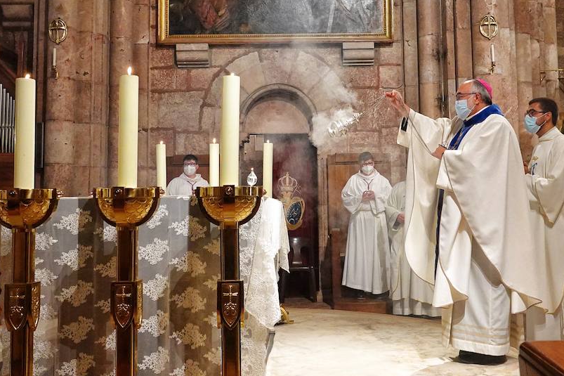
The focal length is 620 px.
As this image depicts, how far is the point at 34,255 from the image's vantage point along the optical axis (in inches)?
98.1

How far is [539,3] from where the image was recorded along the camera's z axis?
852cm

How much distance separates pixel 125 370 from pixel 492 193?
251 centimetres

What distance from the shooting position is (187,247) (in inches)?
108

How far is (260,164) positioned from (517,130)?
3526 millimetres

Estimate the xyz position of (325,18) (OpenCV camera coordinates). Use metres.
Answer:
(0.61, -2.35, 8.44)

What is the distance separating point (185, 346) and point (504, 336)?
2.05m

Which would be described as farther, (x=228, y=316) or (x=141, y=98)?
(x=141, y=98)

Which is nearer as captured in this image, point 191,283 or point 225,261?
point 225,261

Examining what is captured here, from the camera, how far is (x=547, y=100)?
4443 mm

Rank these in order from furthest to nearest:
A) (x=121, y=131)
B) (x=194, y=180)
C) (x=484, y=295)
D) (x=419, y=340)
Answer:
(x=194, y=180) → (x=419, y=340) → (x=484, y=295) → (x=121, y=131)

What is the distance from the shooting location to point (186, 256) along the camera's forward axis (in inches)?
109

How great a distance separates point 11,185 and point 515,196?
599cm

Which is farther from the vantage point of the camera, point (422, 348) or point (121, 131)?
point (422, 348)

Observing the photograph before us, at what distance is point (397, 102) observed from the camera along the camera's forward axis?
157 inches

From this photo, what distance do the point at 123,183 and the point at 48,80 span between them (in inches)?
235

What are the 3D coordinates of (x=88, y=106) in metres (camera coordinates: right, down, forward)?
(-2.42, -1.02, 7.80)

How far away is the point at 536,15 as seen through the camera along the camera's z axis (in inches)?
333

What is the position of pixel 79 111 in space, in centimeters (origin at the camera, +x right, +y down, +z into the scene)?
(-251, -96, 777)

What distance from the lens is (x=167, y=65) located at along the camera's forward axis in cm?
848

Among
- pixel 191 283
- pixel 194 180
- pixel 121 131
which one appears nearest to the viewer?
pixel 121 131

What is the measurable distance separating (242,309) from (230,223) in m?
0.32

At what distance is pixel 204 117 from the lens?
27.7 ft
